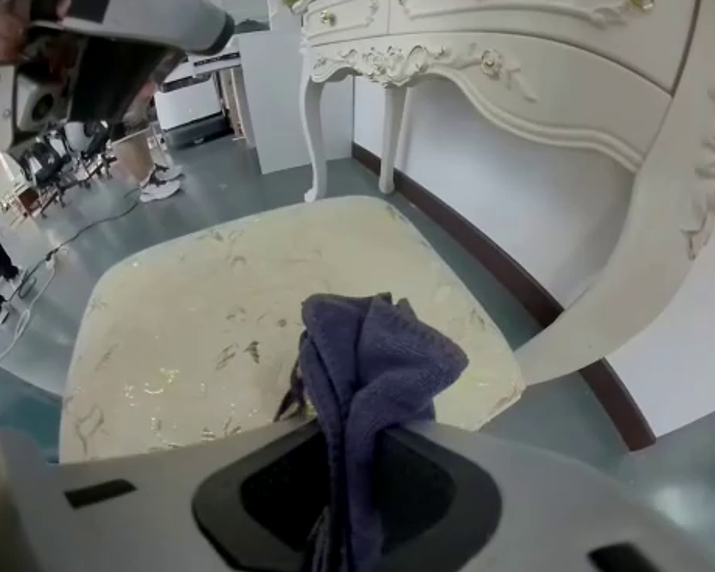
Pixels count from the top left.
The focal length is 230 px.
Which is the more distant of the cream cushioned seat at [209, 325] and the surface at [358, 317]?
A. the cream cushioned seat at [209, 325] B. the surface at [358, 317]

A

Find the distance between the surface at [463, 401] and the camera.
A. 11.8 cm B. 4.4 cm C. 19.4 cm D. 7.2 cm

A

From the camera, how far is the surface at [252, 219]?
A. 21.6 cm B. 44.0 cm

A

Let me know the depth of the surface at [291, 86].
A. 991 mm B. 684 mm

A

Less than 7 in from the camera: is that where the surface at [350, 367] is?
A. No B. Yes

B

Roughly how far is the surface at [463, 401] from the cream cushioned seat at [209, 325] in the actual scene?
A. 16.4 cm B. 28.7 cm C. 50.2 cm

A

